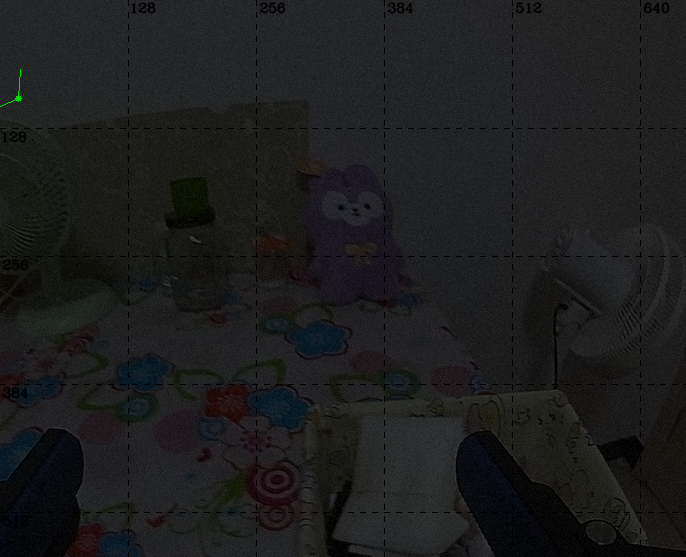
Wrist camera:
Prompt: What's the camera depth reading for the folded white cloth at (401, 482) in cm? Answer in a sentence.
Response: I'd estimate 24.7 cm.

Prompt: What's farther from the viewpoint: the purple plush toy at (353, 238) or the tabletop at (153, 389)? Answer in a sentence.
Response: The more distant is the purple plush toy.

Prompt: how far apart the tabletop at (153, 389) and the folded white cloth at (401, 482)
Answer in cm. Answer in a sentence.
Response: That's roughly 32.6 cm.

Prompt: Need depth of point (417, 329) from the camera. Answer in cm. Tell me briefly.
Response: 59.9 cm.

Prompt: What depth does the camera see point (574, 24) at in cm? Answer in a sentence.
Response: I'd estimate 69.6 cm.

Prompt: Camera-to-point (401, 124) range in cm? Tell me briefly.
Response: Somewhere near 72.6 cm.

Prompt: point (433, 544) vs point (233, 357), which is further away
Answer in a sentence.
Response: I think point (233, 357).

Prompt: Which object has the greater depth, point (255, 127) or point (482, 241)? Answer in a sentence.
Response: Point (482, 241) lies farther out.

